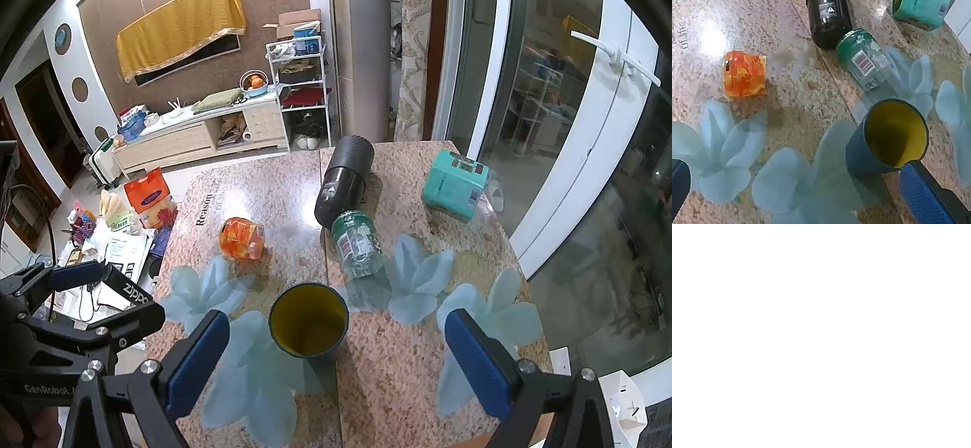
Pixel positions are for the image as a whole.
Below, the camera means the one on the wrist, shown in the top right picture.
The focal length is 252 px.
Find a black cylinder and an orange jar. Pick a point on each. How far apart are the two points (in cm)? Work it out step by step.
Black cylinder: at (827, 3), depth ≈ 37.5 cm
Orange jar: at (745, 73), depth ≈ 31.5 cm
Offset in the image plane ≈ 16.1 cm
Depth offset = 37.5 − 31.5 = 6.0 cm
Total distance = √(offset in the image plane² + depth offset²) = √(16.1² + 6.0²) = 17.2 cm
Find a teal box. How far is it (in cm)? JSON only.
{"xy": [921, 1], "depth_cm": 39.6}
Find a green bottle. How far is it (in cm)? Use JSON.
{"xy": [863, 60], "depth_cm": 34.6}
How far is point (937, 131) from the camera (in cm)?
36.2
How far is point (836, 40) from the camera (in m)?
0.38
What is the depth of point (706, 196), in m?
0.29
